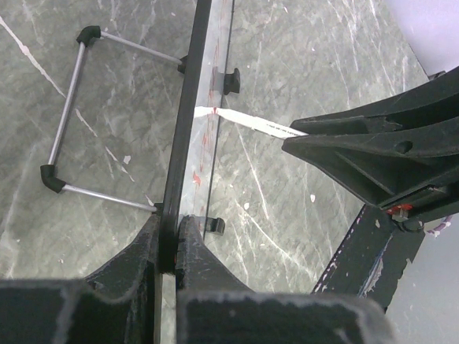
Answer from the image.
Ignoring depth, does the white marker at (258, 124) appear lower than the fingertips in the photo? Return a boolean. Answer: False.
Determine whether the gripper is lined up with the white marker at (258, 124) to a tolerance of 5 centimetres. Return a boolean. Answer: False
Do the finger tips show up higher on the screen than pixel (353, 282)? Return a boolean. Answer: True.
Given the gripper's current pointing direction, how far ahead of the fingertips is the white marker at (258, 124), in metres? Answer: Something like 0.107 metres.
